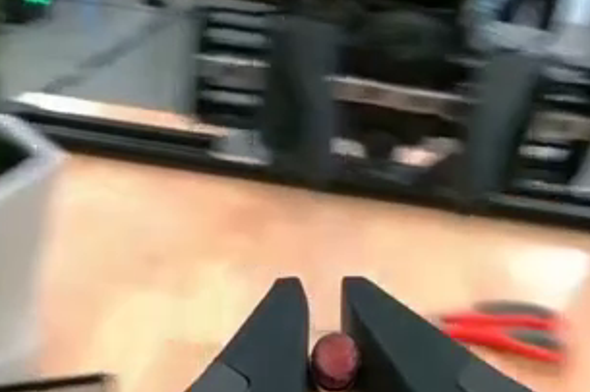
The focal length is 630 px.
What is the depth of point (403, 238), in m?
0.61
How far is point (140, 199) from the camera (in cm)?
62.2
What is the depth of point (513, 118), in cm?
23.8
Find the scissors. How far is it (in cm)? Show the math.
Position in the image: (509, 327)
Edge pixels: (455, 313), (558, 338)
Size in pixels = sqrt((558 - 455)^2 + (338 - 313)^2) = 106 px
Real size: about 7.8 cm
Distance = focal length * real size / size in pixels = 630 * 7.8 / 106 = 46.4 cm
